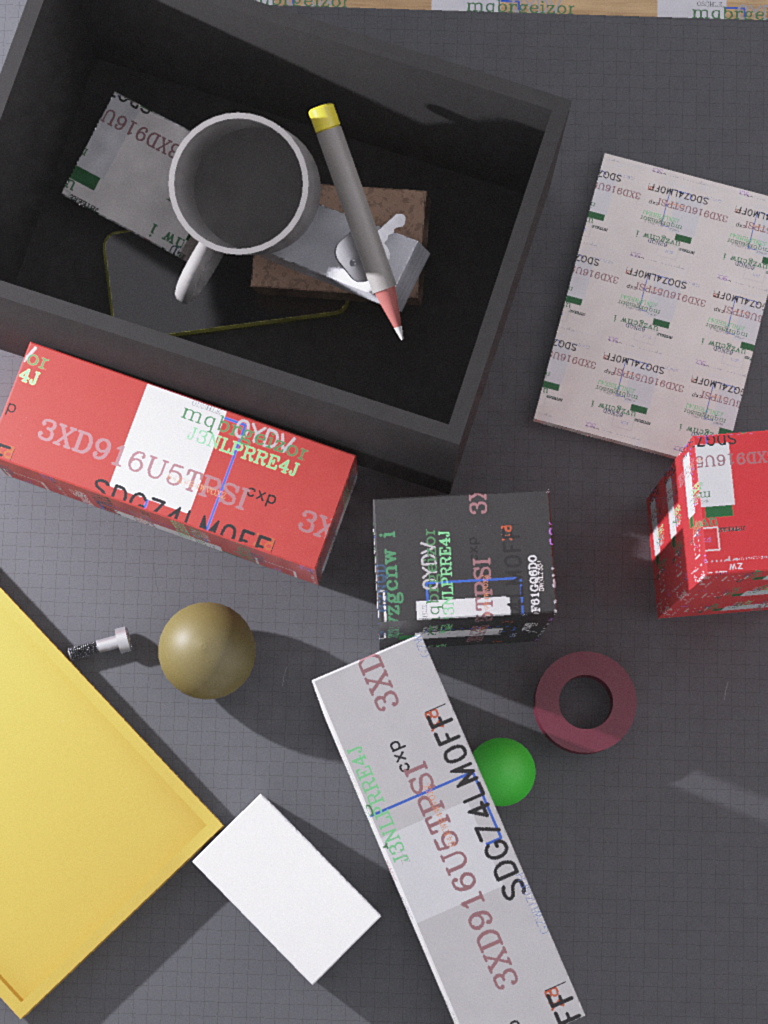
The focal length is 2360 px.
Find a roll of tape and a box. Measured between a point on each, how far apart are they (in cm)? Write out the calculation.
Roll of tape: pixel (615, 691), depth ≈ 138.4 cm
Box: pixel (175, 463), depth ≈ 134.7 cm
Difference in the image plane ≈ 28.8 cm
Depth difference = 138.4 - 134.7 = 3.7 cm
Straight-line distance = sqrt(difference in the image plane^2 + depth difference^2) = sqrt(28.8^2 + 3.7^2) = 29.0 cm
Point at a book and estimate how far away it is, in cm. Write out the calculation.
Pixel: (659, 310)
Edge pixels: (627, 446), (699, 178)
Size in the image = sqrt((699 - 627)^2 + (446 - 178)^2) = 278 px
Actual size ≈ 17.3 cm
Depth = focal length * actual size / size in the image = 2360 * 17.3 / 278 = 146.9 cm
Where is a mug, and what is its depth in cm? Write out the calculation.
Pixel: (240, 192)
Edge pixels: (190, 133), (259, 254)
Size in the image = sqrt((259 - 190)^2 + (254 - 133)^2) = 139 px
Actual size ≈ 7.5 cm
Depth = focal length * actual size / size in the image = 2360 * 7.5 / 139 = 127.3 cm
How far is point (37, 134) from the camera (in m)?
1.371
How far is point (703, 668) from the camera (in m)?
1.405
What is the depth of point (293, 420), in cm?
134.4
